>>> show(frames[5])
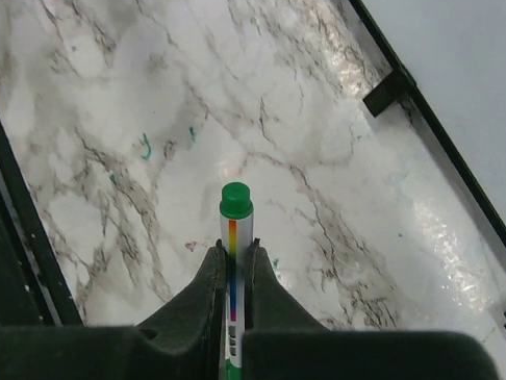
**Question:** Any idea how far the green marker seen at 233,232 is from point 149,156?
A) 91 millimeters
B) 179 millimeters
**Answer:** B

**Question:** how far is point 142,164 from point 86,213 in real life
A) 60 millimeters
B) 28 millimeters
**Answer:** A

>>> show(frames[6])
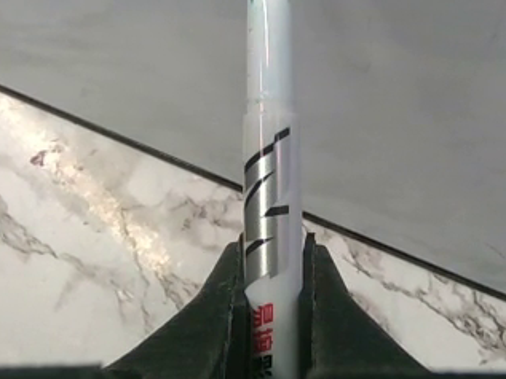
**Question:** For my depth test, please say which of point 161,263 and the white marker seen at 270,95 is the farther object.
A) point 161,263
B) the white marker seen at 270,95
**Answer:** A

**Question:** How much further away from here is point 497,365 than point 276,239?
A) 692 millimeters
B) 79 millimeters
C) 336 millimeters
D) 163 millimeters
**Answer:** D

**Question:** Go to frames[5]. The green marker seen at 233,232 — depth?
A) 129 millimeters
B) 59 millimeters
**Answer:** A

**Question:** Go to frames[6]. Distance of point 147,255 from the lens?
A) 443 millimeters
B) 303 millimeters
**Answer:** B

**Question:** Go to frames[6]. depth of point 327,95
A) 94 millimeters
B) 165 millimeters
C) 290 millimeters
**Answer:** C

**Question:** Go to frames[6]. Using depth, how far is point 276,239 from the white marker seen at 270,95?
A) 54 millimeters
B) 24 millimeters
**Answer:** B

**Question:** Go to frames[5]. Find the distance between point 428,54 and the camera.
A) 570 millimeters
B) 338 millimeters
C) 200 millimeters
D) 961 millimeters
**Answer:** C

